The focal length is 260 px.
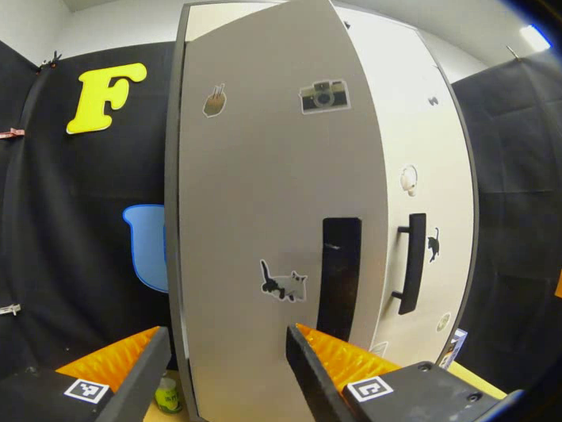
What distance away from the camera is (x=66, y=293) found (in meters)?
0.570

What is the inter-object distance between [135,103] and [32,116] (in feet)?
1.476

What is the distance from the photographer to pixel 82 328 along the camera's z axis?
575 mm

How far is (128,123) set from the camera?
70.0 cm

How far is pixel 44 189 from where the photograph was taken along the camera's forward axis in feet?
1.866

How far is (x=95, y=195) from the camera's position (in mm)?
657

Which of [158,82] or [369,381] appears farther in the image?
[158,82]

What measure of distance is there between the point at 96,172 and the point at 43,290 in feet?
1.684

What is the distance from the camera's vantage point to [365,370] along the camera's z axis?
0.292 feet

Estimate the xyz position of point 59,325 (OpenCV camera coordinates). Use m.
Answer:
(-0.723, 0.464, 0.527)

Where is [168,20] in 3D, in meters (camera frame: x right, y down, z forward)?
(-0.440, -0.997, 0.751)

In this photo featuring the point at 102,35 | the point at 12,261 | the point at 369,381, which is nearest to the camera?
the point at 369,381

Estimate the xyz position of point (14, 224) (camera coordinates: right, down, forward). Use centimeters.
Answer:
(-87.3, 5.5, 49.0)

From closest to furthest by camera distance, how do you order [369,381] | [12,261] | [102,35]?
1. [369,381]
2. [12,261]
3. [102,35]

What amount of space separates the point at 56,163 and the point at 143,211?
390 mm

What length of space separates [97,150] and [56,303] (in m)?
0.628

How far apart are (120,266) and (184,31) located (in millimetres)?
763

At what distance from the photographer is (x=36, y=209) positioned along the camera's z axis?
1.799ft

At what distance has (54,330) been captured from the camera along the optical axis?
20.11 inches

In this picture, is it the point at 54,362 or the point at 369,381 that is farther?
the point at 54,362

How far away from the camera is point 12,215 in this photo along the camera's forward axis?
486 mm

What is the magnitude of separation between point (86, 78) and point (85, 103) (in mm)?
145

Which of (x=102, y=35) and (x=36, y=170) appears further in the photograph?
(x=102, y=35)
